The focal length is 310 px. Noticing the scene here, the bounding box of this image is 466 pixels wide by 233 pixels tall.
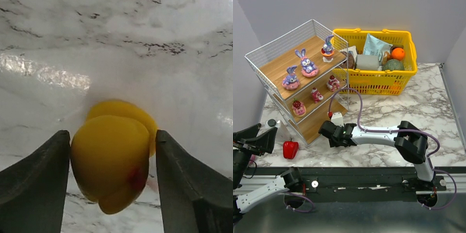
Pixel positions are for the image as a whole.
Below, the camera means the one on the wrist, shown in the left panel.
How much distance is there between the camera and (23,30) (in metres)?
0.162

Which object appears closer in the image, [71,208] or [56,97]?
[56,97]

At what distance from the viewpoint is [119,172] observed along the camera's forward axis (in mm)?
125

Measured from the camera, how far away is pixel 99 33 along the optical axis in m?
0.158

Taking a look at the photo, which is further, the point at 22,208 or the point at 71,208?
the point at 71,208

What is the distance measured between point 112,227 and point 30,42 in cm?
12.4

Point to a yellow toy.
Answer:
[107, 154]

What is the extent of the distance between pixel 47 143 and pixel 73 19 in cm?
6.9

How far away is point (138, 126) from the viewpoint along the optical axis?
136mm

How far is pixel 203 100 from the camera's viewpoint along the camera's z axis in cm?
16.3

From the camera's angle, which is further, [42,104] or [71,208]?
[71,208]

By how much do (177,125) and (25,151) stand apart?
0.300 ft

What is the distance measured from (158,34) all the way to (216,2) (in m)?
0.032

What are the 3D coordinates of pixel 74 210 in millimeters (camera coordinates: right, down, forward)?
(-26, 59, 197)

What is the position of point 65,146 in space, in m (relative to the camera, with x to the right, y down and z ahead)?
(-0.022, 0.013, 0.135)

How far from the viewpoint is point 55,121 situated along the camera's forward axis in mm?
178

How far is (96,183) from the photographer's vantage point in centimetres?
12.7

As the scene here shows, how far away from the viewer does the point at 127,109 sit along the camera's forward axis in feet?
0.541
